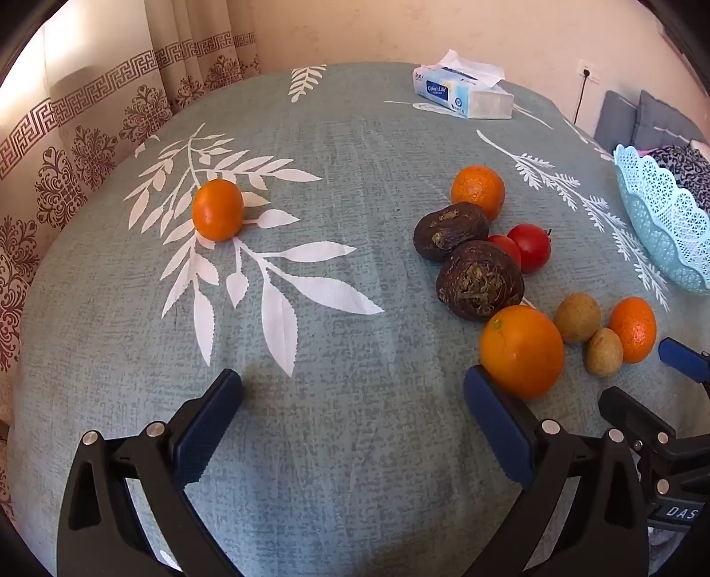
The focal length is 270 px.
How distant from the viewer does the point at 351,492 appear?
0.082 m

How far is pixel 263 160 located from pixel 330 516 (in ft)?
0.843

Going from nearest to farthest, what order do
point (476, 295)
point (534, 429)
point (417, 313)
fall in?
point (534, 429) < point (476, 295) < point (417, 313)

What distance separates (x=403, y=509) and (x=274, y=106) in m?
0.428

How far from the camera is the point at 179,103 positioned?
15.49 inches

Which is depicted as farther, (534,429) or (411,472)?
(411,472)

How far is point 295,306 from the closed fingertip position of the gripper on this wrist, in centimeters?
3.9

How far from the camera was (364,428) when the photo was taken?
0.321 ft

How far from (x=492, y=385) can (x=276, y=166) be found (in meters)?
0.220

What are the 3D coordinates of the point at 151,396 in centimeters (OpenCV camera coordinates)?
(-10.1, 5.2, 10.4)

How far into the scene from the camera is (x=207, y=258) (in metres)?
0.156

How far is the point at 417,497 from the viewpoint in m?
0.080

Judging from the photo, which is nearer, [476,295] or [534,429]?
[534,429]

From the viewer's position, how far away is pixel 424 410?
0.331 feet

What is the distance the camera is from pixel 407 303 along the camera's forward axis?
0.432ft

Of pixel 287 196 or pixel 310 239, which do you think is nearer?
pixel 310 239

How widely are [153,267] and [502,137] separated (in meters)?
0.359

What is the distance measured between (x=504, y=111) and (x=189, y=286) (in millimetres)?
407

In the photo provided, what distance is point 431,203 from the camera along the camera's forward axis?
175mm

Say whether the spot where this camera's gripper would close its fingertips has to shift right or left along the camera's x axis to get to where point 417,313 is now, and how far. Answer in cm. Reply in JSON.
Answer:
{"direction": "right", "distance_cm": 3.2}

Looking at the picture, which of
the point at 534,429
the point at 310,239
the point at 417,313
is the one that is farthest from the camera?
the point at 310,239

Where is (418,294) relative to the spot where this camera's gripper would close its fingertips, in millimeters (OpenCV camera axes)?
(33, -34, 4)

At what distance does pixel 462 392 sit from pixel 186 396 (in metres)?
0.125

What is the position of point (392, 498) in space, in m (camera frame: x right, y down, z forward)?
(0.015, 0.076, 0.080)

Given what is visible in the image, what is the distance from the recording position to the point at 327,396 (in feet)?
0.351

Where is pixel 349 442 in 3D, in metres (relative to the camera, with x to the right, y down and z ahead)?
(-0.001, 0.058, 0.095)

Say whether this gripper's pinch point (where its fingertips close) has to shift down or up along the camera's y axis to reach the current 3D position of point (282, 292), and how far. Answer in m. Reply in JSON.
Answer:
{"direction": "up", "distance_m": 0.035}
